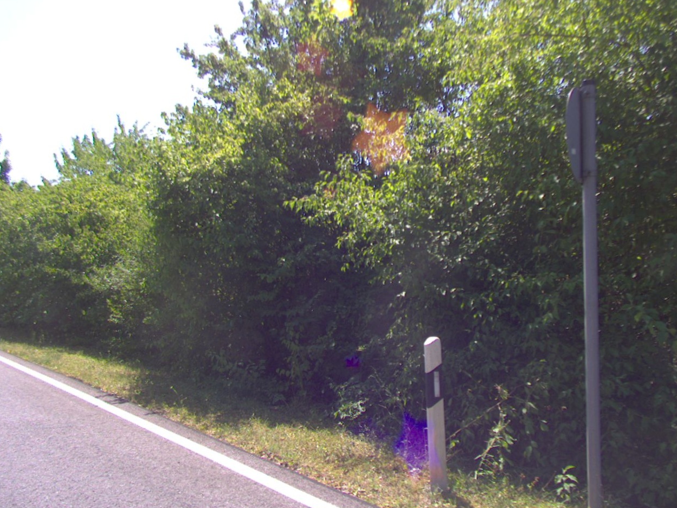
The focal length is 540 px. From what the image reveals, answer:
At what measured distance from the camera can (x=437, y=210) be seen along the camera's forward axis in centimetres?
560

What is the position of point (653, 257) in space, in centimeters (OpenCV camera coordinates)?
(240, 3, 413)

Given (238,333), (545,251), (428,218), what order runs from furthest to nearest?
1. (238,333)
2. (428,218)
3. (545,251)

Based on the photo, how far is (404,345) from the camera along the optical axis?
6932 millimetres

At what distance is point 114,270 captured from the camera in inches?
483

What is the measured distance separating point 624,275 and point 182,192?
6.48m

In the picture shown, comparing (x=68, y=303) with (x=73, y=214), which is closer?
(x=68, y=303)

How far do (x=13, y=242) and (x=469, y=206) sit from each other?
15.0m

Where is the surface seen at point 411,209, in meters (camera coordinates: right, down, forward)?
(0.75, -0.45, 5.57)

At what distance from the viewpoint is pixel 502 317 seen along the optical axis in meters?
4.90

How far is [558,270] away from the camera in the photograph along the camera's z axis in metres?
4.26

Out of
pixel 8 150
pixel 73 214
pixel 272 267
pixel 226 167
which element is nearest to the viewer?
pixel 226 167

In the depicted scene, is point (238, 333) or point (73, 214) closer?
point (238, 333)

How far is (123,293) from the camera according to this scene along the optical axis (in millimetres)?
10655

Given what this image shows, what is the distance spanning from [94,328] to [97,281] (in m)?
2.50

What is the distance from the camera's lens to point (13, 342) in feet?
40.6

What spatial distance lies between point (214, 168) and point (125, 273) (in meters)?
5.22

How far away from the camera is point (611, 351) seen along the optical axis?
4151 millimetres

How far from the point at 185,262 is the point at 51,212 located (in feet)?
26.6

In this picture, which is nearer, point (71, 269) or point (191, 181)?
point (191, 181)

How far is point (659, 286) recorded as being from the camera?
12.9 feet

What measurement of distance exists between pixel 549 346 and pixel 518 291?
727 millimetres

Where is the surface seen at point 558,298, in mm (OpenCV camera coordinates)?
(1742, 343, 4295)
